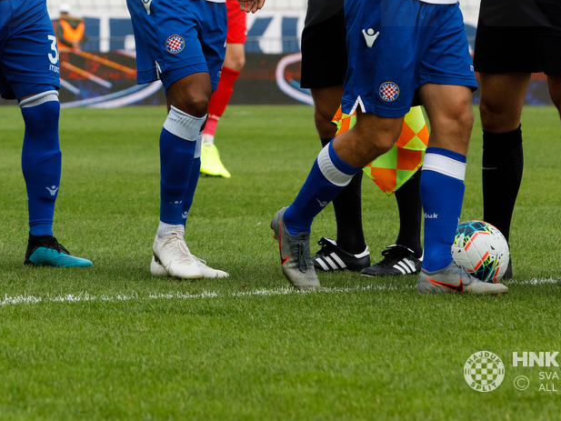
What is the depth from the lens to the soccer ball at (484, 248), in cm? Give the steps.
Edge pixels: (481, 221), (481, 280)
Real span across the view ≈ 24.2 cm
Span in pixels = 280 - 221 = 59 px
Focal length ≈ 2990 px
Depth = focal length * real span / span in pixels = 2990 * 24.2 / 59 = 1226.4 cm
